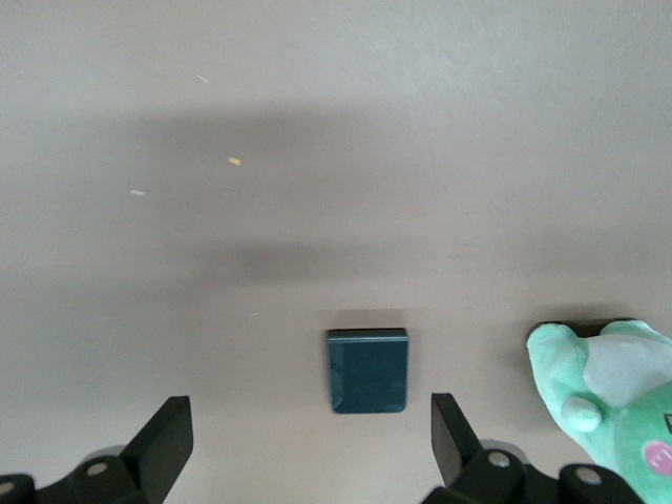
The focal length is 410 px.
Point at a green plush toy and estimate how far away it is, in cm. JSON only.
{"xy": [609, 389], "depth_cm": 27.2}
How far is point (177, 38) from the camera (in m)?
0.280
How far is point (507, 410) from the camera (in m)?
0.392
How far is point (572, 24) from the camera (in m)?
0.271
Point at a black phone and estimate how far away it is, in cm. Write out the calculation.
Position in the image: (368, 370)
Endpoints: (328, 372), (408, 370)
Size in the image = sqrt((408 - 328)^2 + (372 - 370)^2) = 80 px
True size: about 7.1 cm
Depth = focal length * true size / size in the image = 410 * 7.1 / 80 = 36.4 cm
